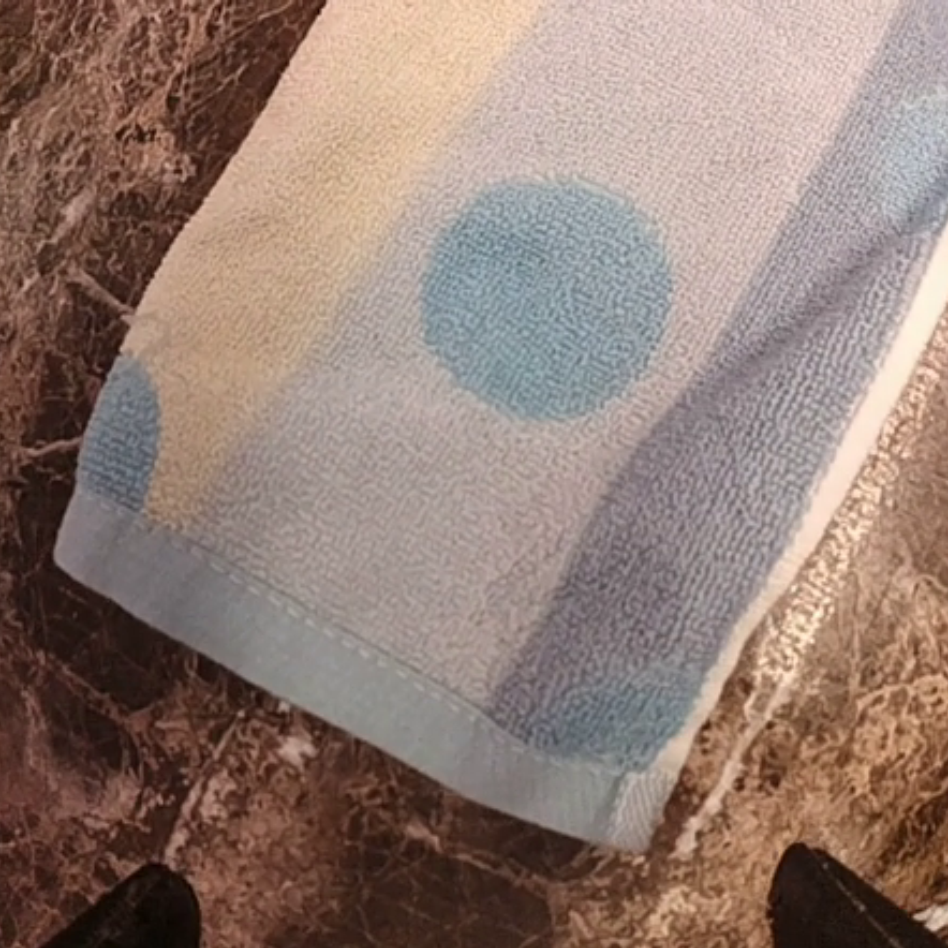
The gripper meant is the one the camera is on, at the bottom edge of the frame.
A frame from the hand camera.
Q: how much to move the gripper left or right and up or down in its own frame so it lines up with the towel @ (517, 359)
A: The gripper should go 0.6 centimetres to the right and 6.0 centimetres up.
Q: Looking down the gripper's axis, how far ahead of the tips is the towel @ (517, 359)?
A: Estimated 6.8 centimetres.
